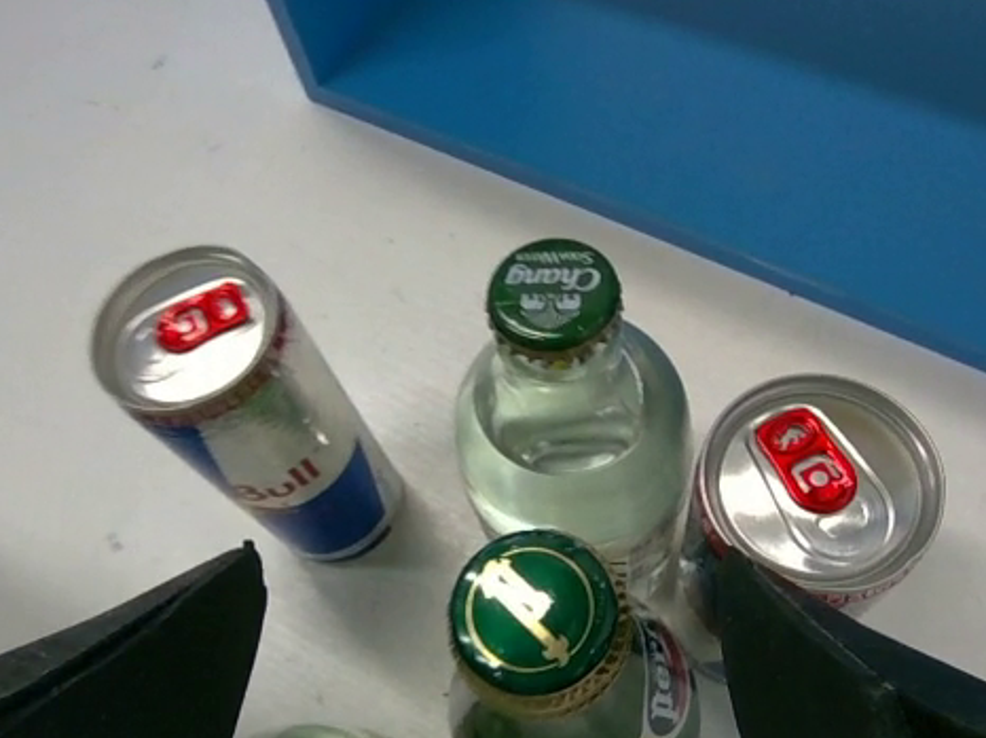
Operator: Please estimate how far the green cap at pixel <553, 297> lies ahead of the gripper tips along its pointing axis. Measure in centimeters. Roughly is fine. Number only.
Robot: 5
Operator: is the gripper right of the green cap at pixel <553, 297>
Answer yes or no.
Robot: No
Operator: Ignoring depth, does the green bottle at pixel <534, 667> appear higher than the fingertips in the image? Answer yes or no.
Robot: No
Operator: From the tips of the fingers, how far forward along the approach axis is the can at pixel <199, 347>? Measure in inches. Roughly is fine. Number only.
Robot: 3
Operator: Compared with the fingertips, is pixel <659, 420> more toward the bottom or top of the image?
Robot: Top
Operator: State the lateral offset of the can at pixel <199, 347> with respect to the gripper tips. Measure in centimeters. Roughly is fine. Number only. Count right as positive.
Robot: -8
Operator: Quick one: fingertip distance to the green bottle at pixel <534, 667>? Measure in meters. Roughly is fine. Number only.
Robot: 0.03
